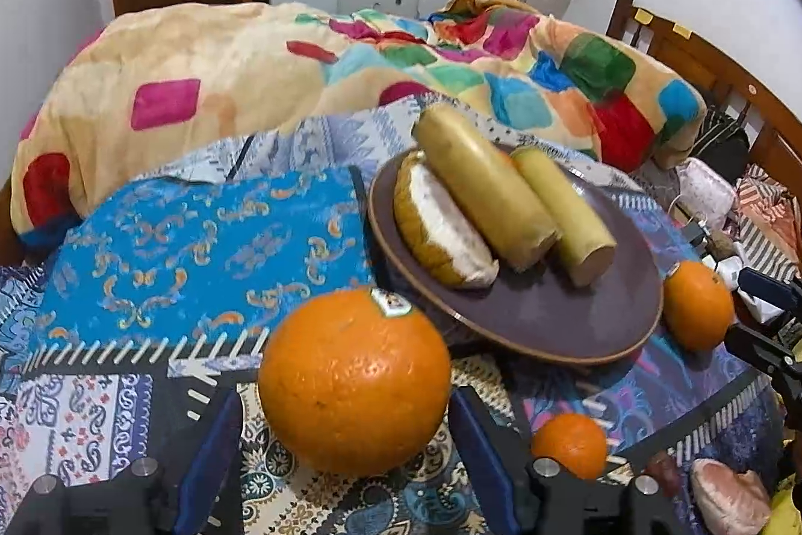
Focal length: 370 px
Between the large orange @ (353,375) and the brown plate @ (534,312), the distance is 5 inches.
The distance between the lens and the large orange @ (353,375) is 4 inches.
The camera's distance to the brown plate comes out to 7 inches.
